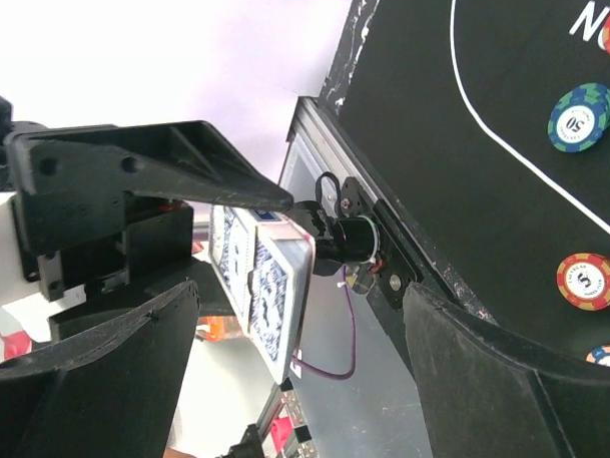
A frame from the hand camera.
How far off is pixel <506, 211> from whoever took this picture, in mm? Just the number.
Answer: 357
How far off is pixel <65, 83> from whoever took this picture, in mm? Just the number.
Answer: 554
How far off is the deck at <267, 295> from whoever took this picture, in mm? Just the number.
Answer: 181
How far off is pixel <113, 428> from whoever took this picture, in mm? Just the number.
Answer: 82
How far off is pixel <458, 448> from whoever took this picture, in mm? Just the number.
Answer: 94
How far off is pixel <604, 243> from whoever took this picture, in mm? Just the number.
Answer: 285
